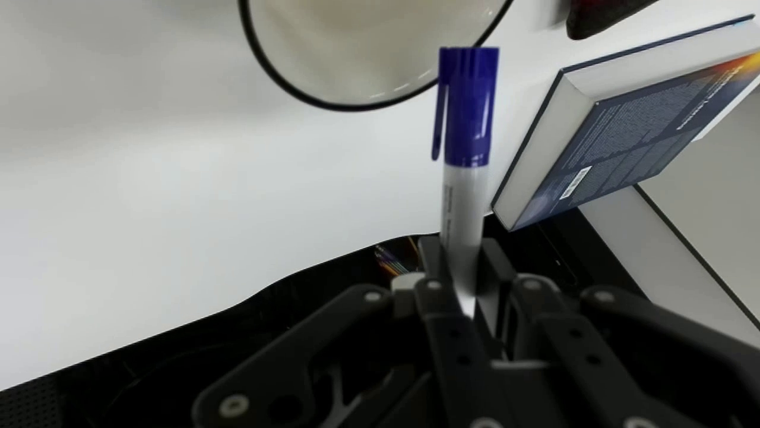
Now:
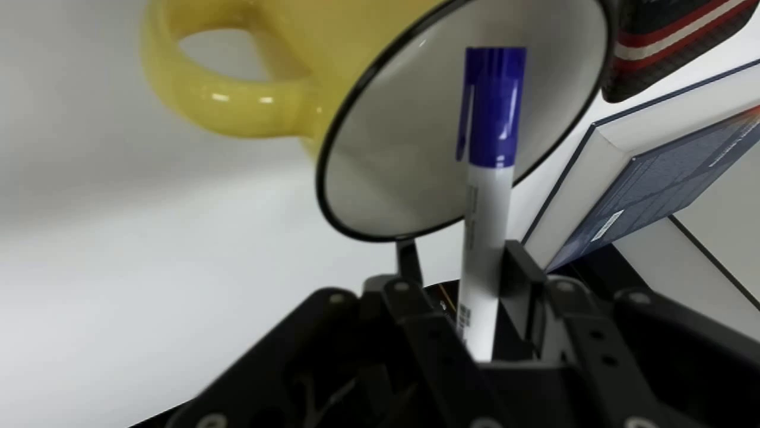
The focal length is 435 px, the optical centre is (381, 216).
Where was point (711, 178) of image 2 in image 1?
[679, 144]
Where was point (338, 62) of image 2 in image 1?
out of view
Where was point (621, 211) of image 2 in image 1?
[588, 168]
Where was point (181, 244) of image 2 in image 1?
[138, 146]
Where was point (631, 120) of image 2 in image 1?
[600, 68]
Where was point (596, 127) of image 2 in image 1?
[564, 74]
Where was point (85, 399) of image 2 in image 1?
[45, 318]
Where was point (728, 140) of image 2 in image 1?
[694, 100]
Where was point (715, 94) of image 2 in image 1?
[683, 51]
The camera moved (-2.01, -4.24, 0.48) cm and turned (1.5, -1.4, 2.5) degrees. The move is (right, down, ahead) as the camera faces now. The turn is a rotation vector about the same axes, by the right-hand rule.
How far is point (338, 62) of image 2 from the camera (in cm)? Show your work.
Same point in image 1: out of view, so can't triangulate
Depth by eye ≈ 10.0 cm
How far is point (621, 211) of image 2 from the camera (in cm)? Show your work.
Same point in image 1: (588, 168)
Lens distortion: small
Corrected for the turn = (588, 168) rotated by (-1.5, 1.4, -2.5) degrees = (599, 170)
Shift in y = 170 − 211 = -41 px
Pixels from centre = 170 − 216 = -46 px
Depth = (focal length × move down − pixels from centre × move ahead) / shift = (435 × (-4.24) − (-46) × 0.48) / (-41) = (-1844.4 − (-22.08)) / (-41) = -1822.32 / (-41) = 44.4 cm
